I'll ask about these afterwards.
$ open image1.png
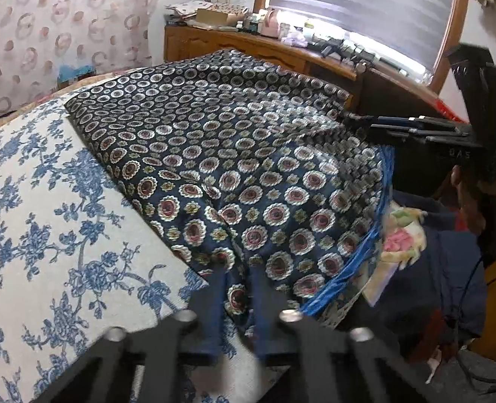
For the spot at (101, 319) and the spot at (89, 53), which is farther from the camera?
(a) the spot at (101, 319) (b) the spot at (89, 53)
(b)

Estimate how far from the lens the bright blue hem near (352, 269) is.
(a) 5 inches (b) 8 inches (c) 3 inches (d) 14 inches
(a)

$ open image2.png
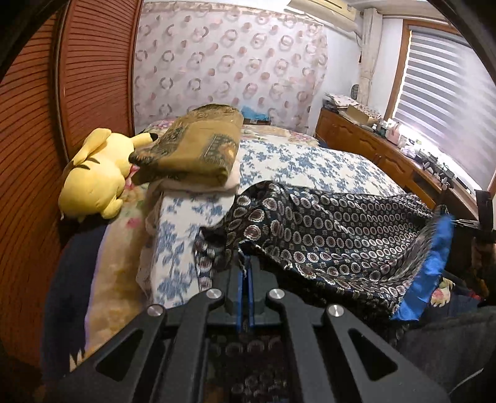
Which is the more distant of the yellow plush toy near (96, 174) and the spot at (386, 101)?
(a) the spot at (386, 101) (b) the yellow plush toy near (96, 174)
(a)

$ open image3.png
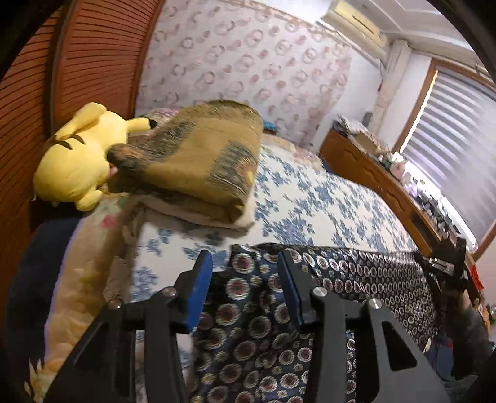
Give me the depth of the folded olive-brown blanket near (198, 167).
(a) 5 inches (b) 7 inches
(b)

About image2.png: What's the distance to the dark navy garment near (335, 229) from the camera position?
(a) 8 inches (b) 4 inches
(a)

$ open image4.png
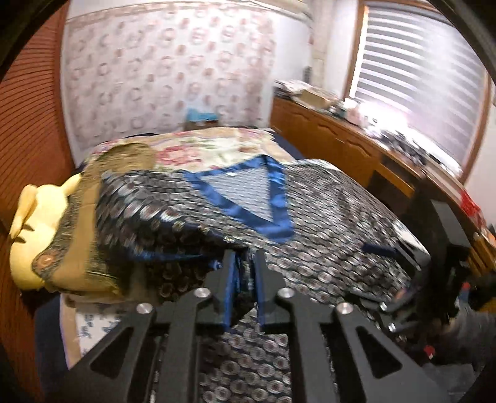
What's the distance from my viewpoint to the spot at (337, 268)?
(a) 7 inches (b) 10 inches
(b)

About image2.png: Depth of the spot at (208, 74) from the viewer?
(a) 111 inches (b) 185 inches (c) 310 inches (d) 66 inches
(d)

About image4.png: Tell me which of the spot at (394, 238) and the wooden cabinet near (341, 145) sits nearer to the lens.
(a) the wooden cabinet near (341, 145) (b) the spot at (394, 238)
(b)

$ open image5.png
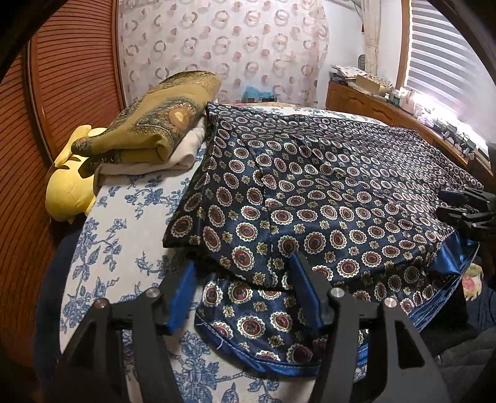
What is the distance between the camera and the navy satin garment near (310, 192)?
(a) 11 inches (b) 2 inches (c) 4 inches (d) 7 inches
(d)

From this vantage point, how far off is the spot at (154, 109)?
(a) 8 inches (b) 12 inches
(a)

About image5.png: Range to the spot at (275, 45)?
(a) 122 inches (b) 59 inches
(b)

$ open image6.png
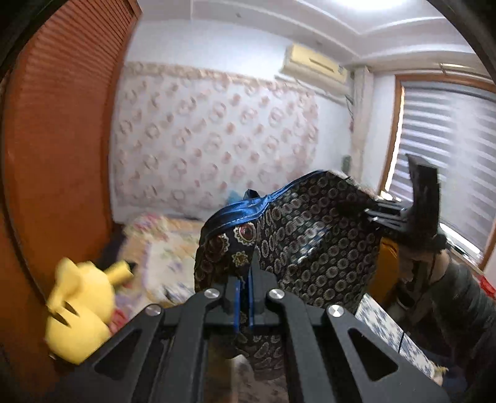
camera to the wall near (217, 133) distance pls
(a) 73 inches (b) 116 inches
(a)

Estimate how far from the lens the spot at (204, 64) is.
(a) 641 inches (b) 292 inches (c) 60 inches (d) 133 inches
(c)

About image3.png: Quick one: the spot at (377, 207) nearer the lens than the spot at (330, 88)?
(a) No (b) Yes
(b)

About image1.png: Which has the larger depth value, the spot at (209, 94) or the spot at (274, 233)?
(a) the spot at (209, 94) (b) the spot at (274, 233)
(a)

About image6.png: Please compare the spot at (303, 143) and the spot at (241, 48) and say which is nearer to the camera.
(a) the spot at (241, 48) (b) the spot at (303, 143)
(a)

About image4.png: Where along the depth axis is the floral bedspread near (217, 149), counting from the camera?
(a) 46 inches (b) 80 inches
(a)

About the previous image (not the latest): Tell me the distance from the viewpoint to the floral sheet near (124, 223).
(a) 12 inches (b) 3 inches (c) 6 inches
(c)

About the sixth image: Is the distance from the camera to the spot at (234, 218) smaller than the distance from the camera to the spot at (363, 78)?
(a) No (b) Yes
(b)

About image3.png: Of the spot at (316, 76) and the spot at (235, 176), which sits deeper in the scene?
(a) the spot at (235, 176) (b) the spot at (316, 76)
(b)

